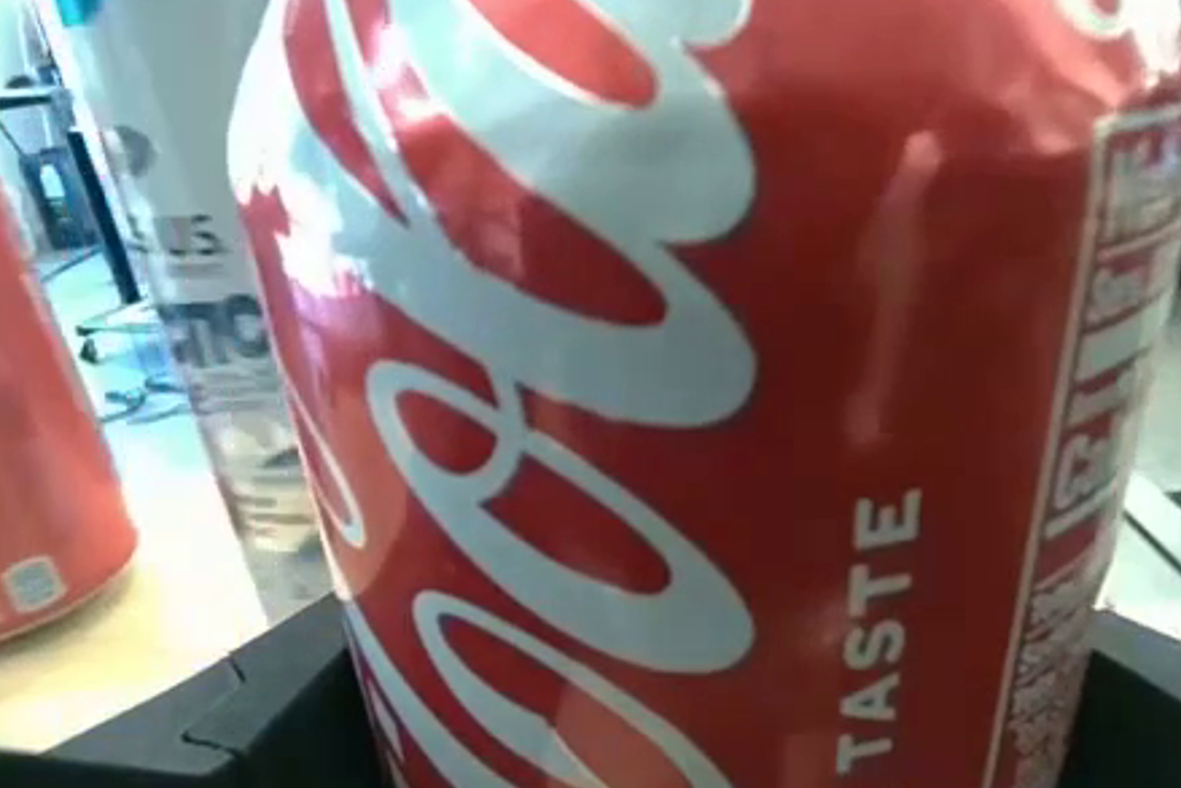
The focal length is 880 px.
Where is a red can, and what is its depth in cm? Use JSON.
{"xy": [714, 219], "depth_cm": 3.8}
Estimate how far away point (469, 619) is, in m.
0.052
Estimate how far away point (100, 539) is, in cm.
22.4
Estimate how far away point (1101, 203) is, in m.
0.042
